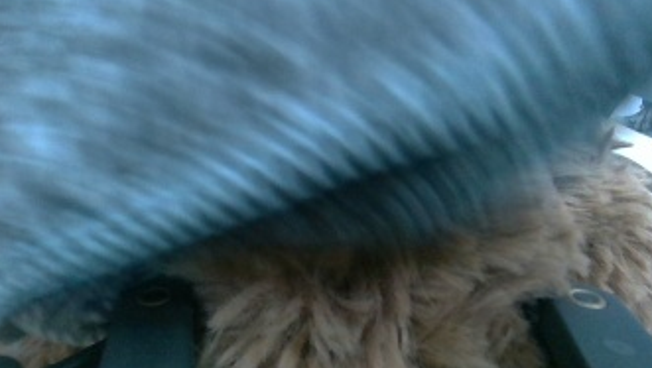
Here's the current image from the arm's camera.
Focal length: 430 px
Query: Depth of pixel x=639, y=207 from the viewer? (Unit: inches) No need to be exact.
Result: 4in.
Query: Pixel x=615, y=191 or pixel x=481, y=321: which one is nearer the camera?
Result: Pixel x=481, y=321 is closest.
Query: Can you estimate how far pixel x=172, y=105 is from pixel x=306, y=81? (Unit: inches) No need to be exact.
Result: Straight line: 1in.
Query: What is the distance between the camera and pixel x=172, y=105? (Unit: inches) No need to be exact.
Result: Approximately 3in.
Query: Given pixel x=34, y=321 and pixel x=629, y=205, return the one closer to the camera.
Result: Going with pixel x=34, y=321.
Query: Quick one: depth of pixel x=306, y=81? (Unit: inches) No need to be exact.
Result: Around 3in.
